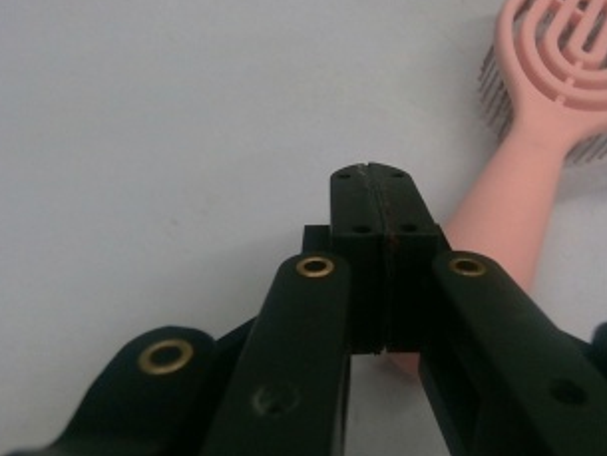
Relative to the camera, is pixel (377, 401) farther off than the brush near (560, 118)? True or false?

False

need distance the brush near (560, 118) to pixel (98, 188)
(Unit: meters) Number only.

0.157

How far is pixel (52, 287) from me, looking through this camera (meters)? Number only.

0.128

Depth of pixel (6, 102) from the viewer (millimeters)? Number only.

169

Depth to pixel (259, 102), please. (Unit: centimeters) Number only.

17.6

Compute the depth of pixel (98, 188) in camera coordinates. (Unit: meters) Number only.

0.148

